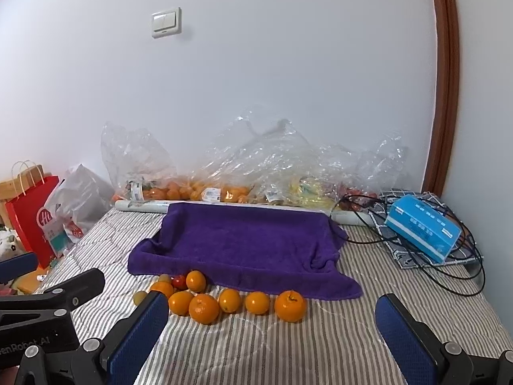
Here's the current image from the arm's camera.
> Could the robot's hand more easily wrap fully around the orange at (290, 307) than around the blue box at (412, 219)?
yes
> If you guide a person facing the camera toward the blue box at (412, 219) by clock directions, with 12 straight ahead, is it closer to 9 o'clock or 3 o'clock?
9 o'clock
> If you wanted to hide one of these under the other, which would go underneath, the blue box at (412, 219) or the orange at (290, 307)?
the orange
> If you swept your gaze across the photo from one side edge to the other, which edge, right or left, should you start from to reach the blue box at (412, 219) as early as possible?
right
